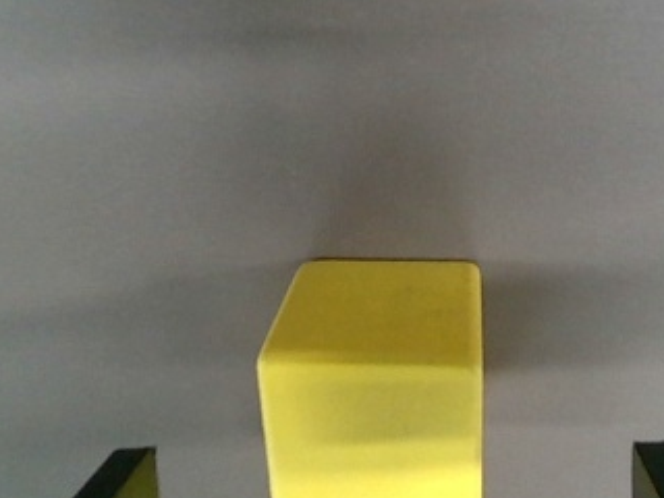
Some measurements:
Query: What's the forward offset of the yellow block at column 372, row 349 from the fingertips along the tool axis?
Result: 0.02 m
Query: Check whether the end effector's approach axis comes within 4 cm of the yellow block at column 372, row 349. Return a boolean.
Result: true
